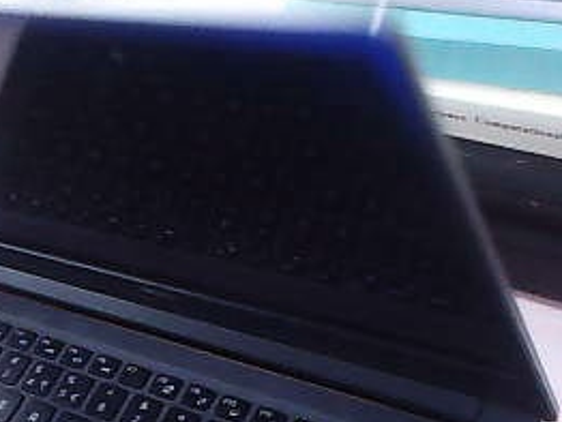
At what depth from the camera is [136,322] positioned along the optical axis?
17.11 inches

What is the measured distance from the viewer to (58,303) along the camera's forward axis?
45.6 centimetres

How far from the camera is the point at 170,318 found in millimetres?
430

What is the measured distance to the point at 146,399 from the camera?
1.334 ft

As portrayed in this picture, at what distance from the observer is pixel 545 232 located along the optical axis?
39.6cm

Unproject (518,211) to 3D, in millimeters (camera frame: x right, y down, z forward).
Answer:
(94, 0, 397)

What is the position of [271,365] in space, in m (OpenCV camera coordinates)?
(-0.004, 0.064, 0.404)

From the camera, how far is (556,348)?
1.284ft

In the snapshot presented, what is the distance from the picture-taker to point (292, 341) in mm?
403

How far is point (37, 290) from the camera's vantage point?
0.460 metres

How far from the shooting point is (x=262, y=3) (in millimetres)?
603
